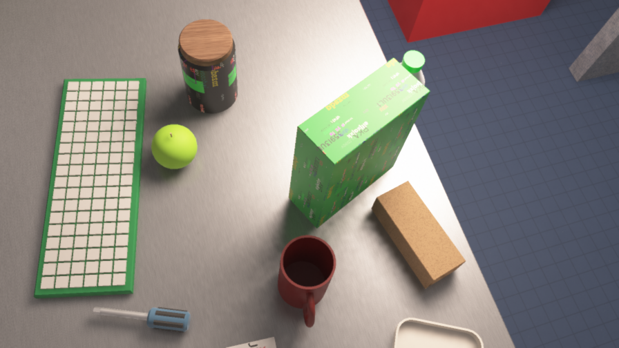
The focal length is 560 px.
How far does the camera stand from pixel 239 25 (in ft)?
3.303

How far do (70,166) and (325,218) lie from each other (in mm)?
391

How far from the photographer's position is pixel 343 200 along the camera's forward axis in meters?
0.831

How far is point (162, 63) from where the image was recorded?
0.958 meters

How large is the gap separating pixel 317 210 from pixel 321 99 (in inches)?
9.30

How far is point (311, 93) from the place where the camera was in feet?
3.138

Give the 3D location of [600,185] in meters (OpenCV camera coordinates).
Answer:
(0.871, 0.034, 1.675)

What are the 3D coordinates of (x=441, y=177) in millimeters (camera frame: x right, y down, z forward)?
(386, 11, 1641)

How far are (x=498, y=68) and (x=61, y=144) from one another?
1431 millimetres

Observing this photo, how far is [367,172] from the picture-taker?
0.810m

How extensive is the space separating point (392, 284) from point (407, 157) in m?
0.217

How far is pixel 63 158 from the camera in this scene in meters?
0.848

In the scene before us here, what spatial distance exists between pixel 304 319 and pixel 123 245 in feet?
0.912

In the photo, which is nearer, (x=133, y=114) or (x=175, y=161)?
(x=175, y=161)

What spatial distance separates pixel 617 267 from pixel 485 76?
0.693 m

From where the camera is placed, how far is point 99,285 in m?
0.770

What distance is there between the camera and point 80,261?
0.785m

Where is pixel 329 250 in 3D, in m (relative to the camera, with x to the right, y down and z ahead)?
(0.026, 0.099, 0.724)

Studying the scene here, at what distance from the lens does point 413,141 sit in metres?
0.932

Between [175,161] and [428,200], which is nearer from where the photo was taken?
[175,161]
